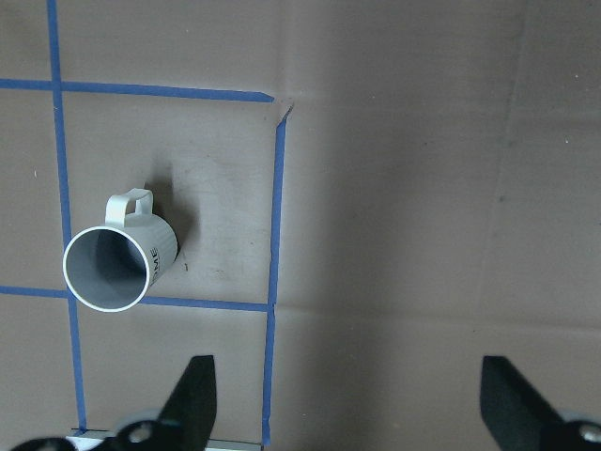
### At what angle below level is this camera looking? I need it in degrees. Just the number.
75

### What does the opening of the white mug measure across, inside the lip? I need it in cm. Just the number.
7.8

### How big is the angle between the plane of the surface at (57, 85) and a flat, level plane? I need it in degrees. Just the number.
0

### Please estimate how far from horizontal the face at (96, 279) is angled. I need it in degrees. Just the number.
86

